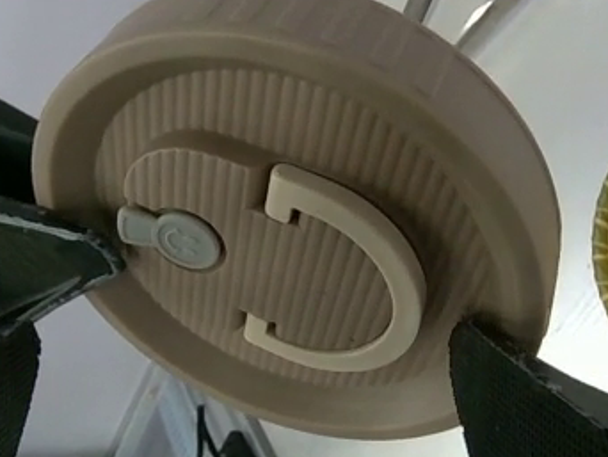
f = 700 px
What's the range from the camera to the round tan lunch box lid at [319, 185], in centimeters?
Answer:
I'd estimate 13.0 centimeters.
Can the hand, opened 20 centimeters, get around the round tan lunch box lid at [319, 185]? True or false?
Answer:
True.
